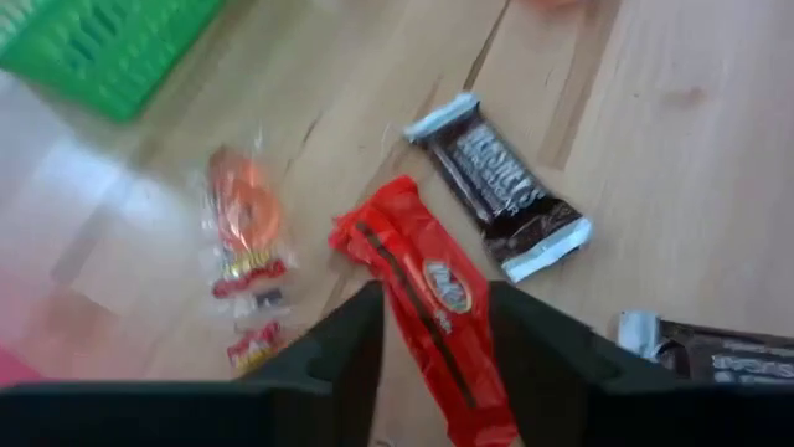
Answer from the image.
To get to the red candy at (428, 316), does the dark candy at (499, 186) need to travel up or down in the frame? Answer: Down.
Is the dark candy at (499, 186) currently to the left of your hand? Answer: No.
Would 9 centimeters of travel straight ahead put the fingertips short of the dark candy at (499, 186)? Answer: No.
